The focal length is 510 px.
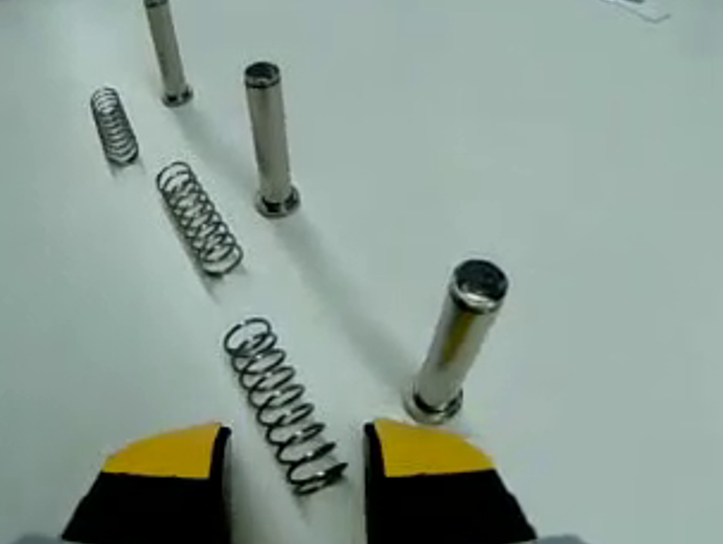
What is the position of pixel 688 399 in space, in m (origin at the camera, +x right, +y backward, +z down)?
(0.109, -0.138, 0.046)

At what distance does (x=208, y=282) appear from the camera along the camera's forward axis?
0.539 ft

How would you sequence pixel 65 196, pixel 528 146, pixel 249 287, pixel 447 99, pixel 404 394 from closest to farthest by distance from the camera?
pixel 404 394 → pixel 249 287 → pixel 65 196 → pixel 528 146 → pixel 447 99

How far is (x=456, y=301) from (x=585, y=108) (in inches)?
7.59

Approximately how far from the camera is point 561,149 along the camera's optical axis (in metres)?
0.214

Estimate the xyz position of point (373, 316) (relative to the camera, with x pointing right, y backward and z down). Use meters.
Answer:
(0.004, -0.159, 0.014)

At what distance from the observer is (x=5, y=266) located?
16.2cm

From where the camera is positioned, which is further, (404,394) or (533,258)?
(533,258)

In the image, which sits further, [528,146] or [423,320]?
[528,146]

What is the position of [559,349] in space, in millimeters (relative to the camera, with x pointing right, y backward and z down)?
(63, -152, 26)

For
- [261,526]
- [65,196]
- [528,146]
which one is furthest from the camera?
[528,146]

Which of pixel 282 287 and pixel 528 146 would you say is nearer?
pixel 282 287

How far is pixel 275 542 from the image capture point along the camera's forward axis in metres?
0.115

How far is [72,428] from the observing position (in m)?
0.128

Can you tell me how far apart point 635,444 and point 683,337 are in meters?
0.047

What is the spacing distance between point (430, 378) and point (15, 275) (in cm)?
15.3

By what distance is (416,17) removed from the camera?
11.59 inches

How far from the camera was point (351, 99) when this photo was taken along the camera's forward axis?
9.17 inches

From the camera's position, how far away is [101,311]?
154mm

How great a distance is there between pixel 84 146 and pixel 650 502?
0.870ft

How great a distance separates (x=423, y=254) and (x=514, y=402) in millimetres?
61

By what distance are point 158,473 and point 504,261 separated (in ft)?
0.429

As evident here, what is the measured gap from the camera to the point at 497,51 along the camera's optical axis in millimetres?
269
